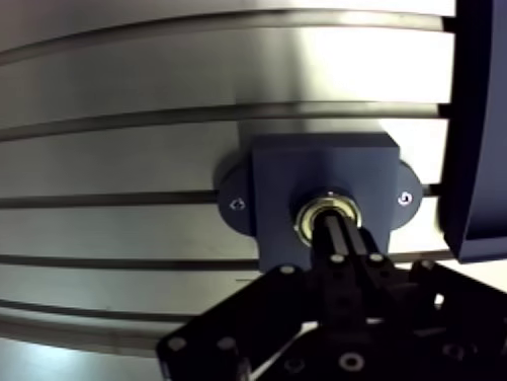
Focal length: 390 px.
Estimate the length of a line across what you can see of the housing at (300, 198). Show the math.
Physical size ≈ 11.8 cm
Edge pixels: (219, 207), (422, 187)
Size in pixels = √((422 − 219)² + (207 − 187)²) = 204 px
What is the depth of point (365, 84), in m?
0.20
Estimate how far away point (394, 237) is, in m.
0.24
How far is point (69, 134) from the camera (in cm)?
21.1
